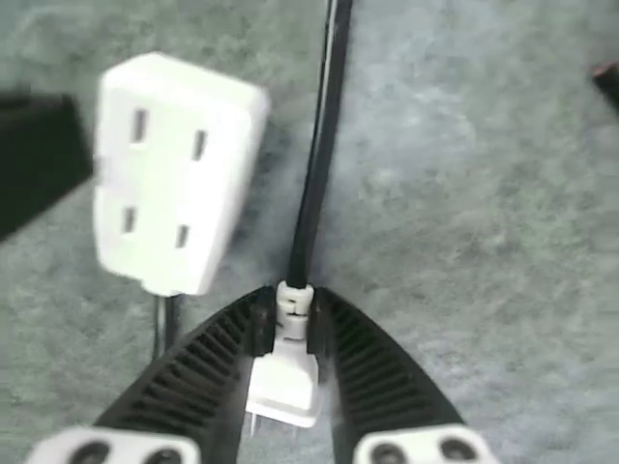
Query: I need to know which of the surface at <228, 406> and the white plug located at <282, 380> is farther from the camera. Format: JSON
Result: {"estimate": "white plug located at <282, 380>"}
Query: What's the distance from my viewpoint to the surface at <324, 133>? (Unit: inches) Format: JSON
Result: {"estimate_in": 4.1}
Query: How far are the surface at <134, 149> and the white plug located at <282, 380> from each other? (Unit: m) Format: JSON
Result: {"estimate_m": 0.076}
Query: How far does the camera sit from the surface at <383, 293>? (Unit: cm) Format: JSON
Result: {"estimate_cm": 12.2}
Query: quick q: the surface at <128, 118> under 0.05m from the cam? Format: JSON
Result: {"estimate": false}
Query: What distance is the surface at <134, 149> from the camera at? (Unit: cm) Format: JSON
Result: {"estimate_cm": 8.8}
